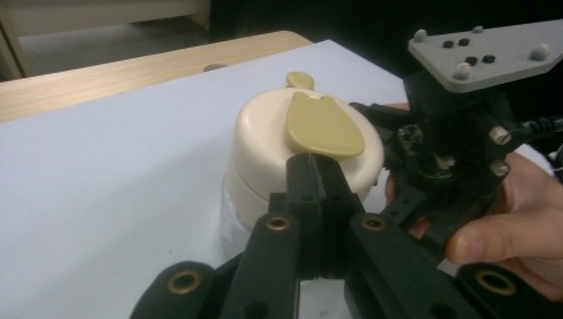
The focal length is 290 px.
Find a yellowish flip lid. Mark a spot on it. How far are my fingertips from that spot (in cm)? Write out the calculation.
Where the fingertips would meet: at (306, 178), depth ≈ 11.4 cm
Yellowish flip lid: at (323, 132), depth ≈ 11.2 cm
Ahead = object depth - fingertip depth = 11.2 - 11.4 = -0.2 cm
Right of the fingertips ≈ 0.6 cm
Down from the fingertips ≈ -1.8 cm
Total distance = √(ahead² + right² + down²) = √((-0.2)² + 0.6² + (-1.8)²) = 1.9 cm
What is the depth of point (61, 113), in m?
0.271
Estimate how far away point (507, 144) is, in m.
0.111
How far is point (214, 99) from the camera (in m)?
0.339
